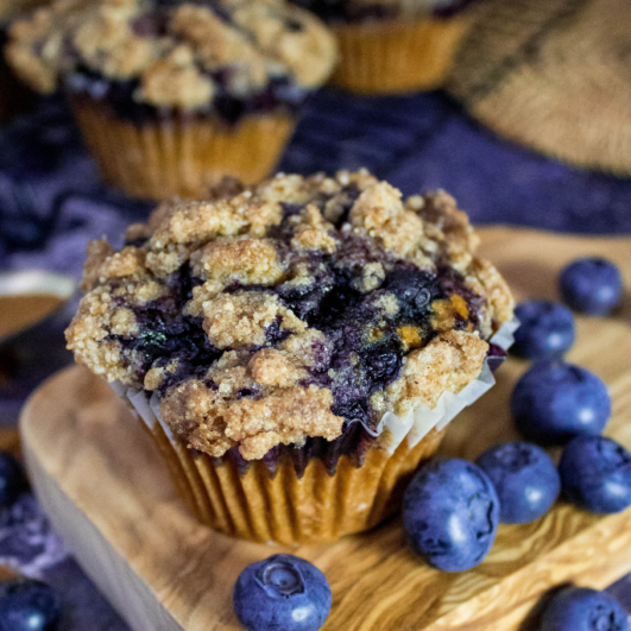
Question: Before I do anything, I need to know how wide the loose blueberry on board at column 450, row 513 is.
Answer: About 1.7 centimetres

